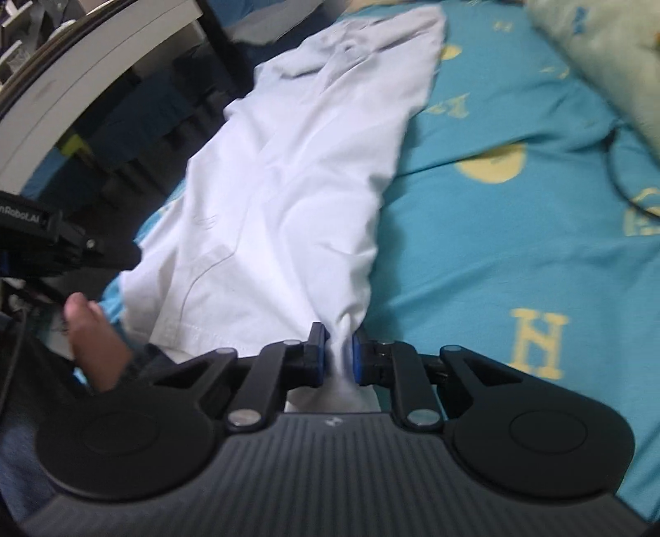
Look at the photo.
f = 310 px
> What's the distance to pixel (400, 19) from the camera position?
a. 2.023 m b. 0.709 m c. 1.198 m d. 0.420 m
d
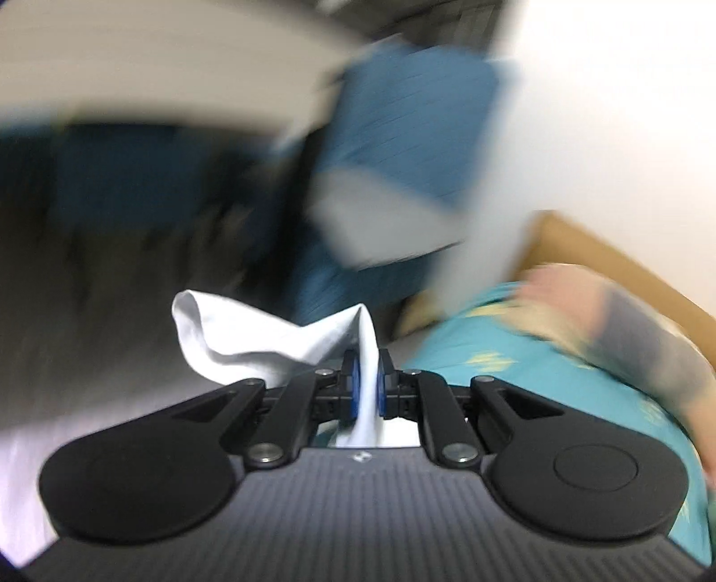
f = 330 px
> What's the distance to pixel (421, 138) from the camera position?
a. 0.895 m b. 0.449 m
a
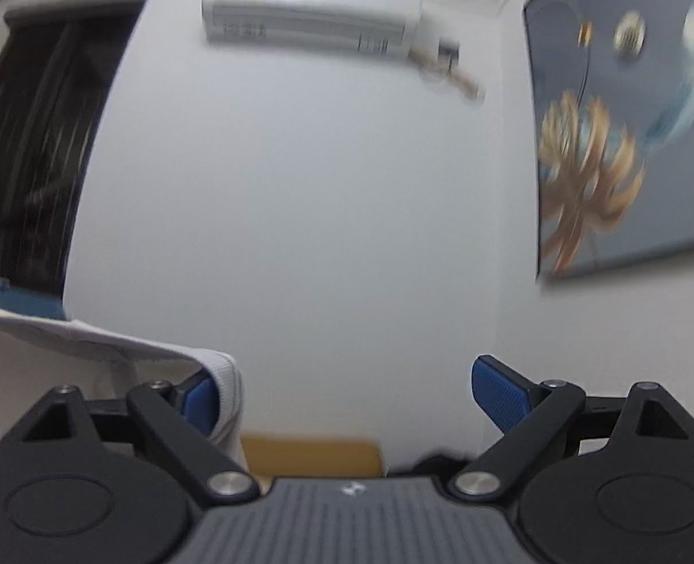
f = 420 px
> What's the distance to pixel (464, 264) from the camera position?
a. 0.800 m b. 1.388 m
b
